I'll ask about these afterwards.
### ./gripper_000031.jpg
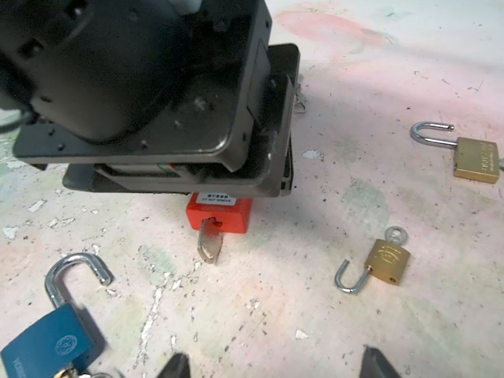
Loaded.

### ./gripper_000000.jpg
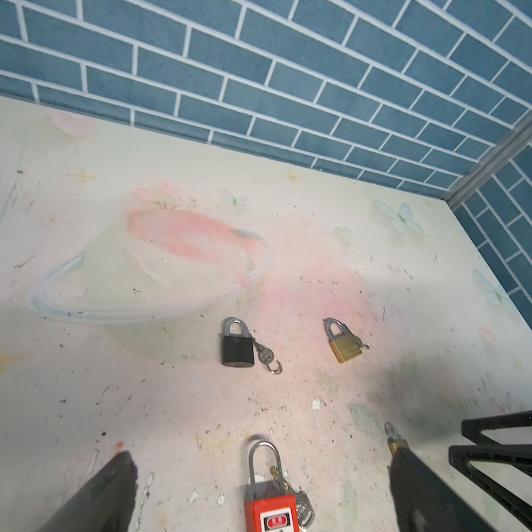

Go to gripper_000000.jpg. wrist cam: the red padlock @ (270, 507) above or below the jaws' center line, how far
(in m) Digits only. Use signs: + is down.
+0.165
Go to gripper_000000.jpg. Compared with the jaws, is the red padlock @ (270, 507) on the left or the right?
right
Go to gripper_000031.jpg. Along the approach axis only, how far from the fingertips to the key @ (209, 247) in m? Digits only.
0.110
